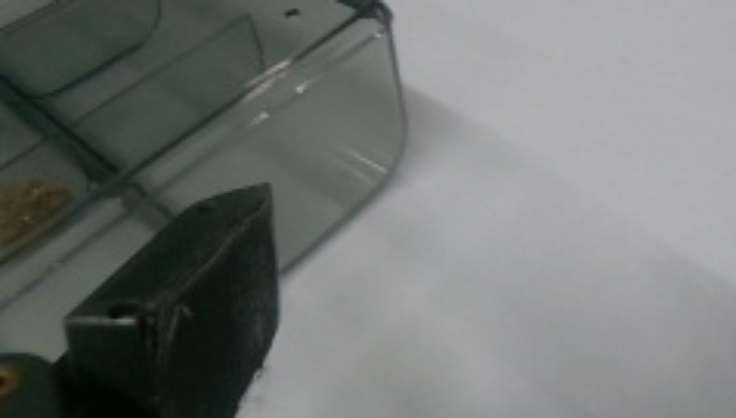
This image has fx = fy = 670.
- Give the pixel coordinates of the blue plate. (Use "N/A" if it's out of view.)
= N/A
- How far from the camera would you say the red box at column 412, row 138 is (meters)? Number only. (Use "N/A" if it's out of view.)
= N/A
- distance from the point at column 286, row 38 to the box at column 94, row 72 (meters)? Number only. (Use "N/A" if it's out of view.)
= 0.08
